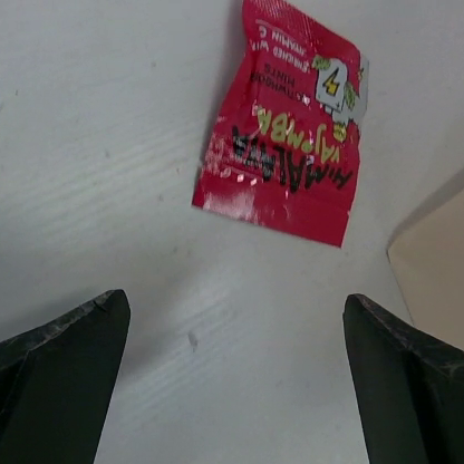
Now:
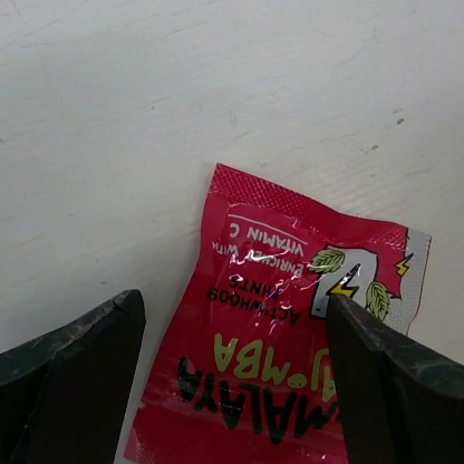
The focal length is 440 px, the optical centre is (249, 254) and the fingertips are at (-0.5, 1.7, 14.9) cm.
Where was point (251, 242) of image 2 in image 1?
[275, 42]
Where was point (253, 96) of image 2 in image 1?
out of view
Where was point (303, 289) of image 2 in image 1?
[309, 79]
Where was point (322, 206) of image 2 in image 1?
[315, 23]
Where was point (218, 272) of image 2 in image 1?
[256, 61]
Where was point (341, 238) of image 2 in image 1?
[327, 48]
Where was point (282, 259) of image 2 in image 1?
[294, 56]
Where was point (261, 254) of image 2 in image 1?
[282, 51]
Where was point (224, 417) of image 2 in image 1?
[263, 170]
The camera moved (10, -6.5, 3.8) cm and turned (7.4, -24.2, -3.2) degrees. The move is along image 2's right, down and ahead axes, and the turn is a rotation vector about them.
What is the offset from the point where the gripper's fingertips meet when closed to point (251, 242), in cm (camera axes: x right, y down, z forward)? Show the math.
In image 1: (275, 42)
Lens distortion: small
Corrected for the turn = (275, 42) rotated by (-7.4, 24.2, 3.2) degrees = (483, 94)
Parallax in x = 483 - 251 = 232 px
Pixels from centre = 483 - 249 = 234 px
Depth = (focal length * move right - pixels from centre * move ahead) / parallax = (440 * 10 - 234 * 3.8) / 232 = (4400 - 889.2) / 232 = 3510.8 / 232 = 15.1 cm
Right of the camera = (x - centre x) * depth / focal length = (251 - 249) * 15.1 / 440 = 0.1 cm
Down from the camera = (y - centre y) * depth / focal length = (242 - 254) * 15.1 / 440 = -0.4 cm
Offset = (right, down, depth) - fingertips = (0.1, -0.4, 15.1) - (-0.5, 1.7, 14.9) = (0.6, -2.1, 0.2) cm
Between the fingers? no
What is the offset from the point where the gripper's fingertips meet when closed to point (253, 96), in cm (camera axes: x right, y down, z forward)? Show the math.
In image 1: out of view, so can't triangulate
Depth by eye ≈ 16.2 cm
Right of the camera = (x - centre x) * depth / focal length = (253 - 249) * 16.2 / 440 = 0.1 cm
Down from the camera = (y - centre y) * depth / focal length = (96 - 254) * 16.2 / 440 = -5.8 cm
Offset = (right, down, depth) - fingertips = (0.1, -5.8, 16.2) - (-0.5, 1.7, 14.9) = (0.6, -7.5, 1.3) cm
Between the fingers? no
